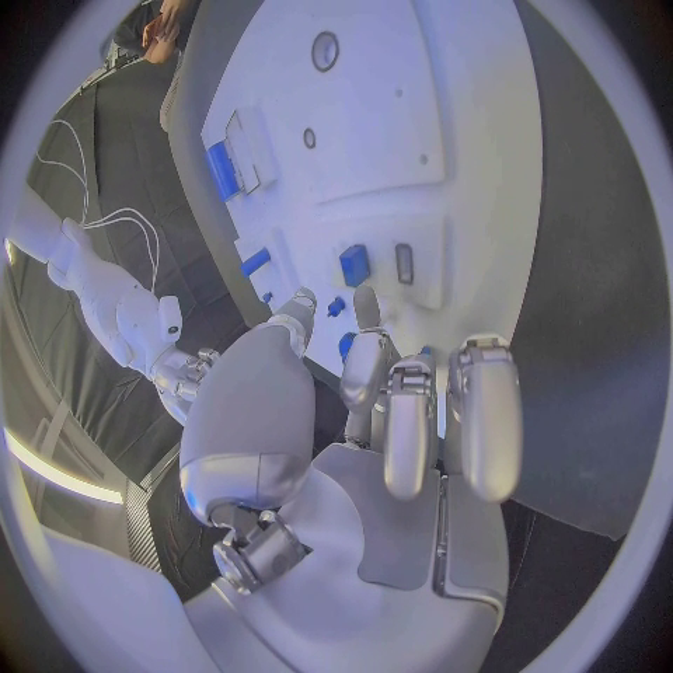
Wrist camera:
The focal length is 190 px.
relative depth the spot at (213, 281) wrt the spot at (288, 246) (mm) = 768
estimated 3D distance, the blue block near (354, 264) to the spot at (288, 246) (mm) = 115
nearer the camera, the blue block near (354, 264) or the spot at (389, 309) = blue block near (354, 264)
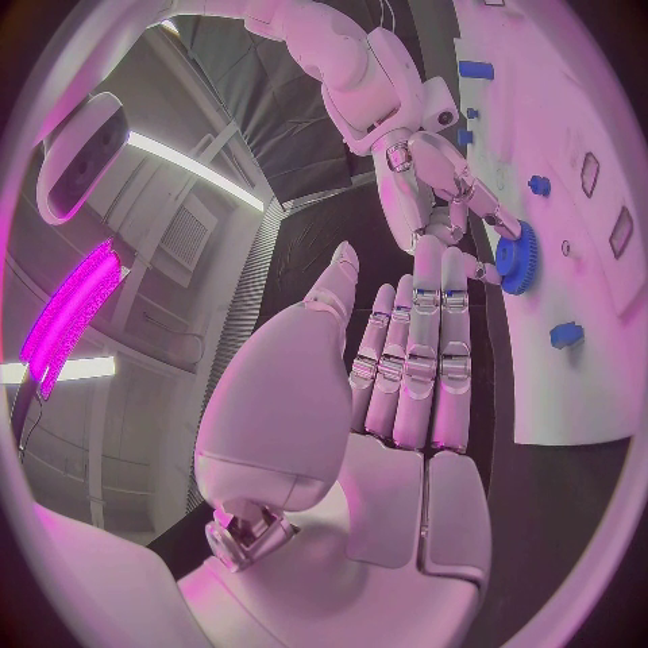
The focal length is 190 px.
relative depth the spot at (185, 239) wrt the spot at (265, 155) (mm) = 511
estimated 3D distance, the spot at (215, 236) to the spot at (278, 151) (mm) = 1322
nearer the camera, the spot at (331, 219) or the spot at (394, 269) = spot at (394, 269)
